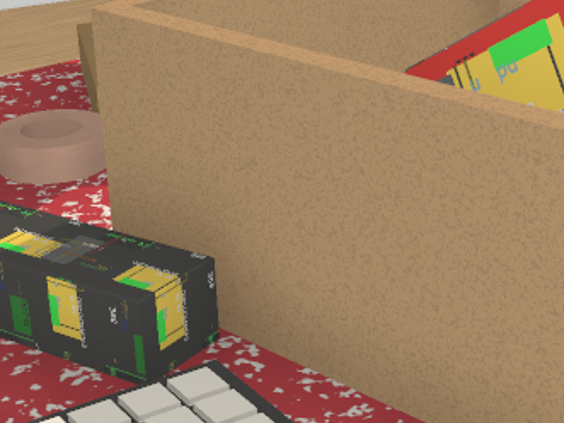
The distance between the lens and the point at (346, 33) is 65.3 centimetres.
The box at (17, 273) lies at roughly 54.1 centimetres from the camera.
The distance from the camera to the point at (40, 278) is 53.4 centimetres.
